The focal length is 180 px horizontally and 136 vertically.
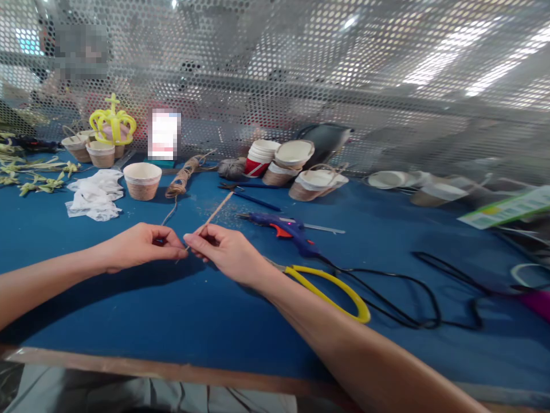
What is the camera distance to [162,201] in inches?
13.28

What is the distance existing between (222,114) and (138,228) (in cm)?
45.6

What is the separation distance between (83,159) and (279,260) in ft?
1.77

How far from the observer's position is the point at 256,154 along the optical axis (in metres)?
0.51

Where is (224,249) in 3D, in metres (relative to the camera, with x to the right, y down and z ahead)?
(-0.051, 0.066, 0.214)

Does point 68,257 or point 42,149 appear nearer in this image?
point 68,257

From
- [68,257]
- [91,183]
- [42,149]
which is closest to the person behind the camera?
[68,257]

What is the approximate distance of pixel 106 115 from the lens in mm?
299

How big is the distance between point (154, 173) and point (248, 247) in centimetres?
23.5

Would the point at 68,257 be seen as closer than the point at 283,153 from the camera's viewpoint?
Yes

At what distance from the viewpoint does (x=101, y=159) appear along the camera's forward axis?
0.32 m

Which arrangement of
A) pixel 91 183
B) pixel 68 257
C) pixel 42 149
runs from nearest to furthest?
pixel 68 257 < pixel 91 183 < pixel 42 149

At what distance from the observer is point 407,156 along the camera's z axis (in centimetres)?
81.6

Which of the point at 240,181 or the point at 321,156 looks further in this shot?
the point at 321,156

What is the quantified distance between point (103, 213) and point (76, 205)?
0.06m

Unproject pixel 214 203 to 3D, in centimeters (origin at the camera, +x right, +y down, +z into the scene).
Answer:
(-11.7, -0.9, 39.9)

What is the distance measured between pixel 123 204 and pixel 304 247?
337mm

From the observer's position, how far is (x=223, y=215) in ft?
1.24

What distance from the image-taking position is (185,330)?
7.62 inches

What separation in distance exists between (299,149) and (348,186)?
0.26m

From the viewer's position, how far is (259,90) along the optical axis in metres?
0.45

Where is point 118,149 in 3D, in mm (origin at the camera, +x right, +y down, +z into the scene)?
(-391, -217, 377)

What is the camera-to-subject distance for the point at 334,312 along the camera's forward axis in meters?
0.23
